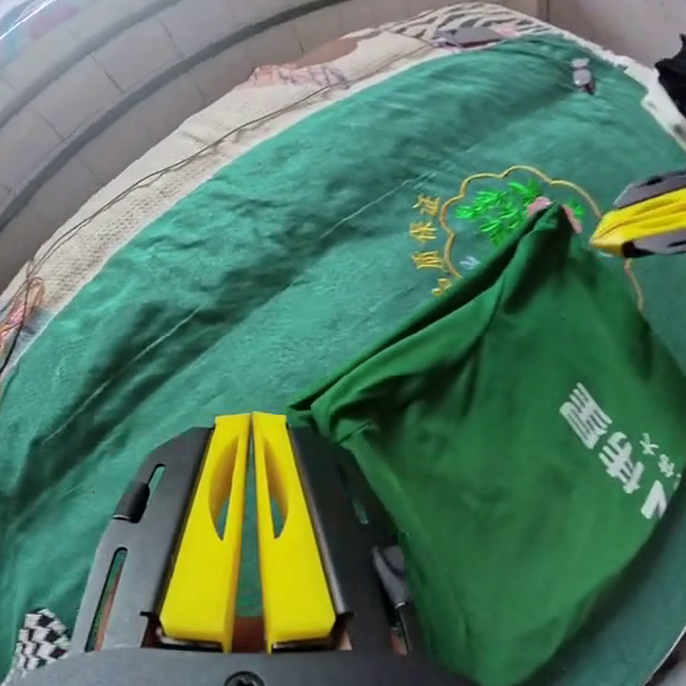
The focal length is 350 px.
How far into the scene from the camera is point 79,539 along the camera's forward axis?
25.9cm

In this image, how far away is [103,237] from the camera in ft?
1.450

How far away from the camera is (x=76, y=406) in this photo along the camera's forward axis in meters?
0.310

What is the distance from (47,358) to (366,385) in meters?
0.406

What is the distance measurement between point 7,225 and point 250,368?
3.766 feet

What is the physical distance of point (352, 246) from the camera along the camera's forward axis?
1.240ft

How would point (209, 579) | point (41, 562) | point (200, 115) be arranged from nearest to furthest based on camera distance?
point (209, 579) < point (41, 562) < point (200, 115)

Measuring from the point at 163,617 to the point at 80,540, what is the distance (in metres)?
0.362

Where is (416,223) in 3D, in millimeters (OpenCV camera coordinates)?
(84, -133, 384)

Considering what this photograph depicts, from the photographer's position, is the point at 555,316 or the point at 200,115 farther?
the point at 200,115

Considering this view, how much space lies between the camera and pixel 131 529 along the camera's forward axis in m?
0.062

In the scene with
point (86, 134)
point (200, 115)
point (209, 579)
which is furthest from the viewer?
point (86, 134)

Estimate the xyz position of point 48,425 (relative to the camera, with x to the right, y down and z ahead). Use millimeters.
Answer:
(-347, 82, 302)

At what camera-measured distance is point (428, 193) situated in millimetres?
399

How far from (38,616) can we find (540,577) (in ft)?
1.615

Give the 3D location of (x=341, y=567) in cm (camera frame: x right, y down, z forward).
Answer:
(0.2, 4.8, 6.6)

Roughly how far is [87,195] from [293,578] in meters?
1.339

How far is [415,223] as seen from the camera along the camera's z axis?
1.260 ft

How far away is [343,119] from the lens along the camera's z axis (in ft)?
1.476

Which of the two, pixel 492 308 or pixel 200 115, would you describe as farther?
pixel 200 115

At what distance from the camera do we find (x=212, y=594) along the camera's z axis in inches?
2.10

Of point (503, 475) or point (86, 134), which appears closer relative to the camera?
point (503, 475)

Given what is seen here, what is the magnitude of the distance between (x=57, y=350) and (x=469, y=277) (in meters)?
0.481
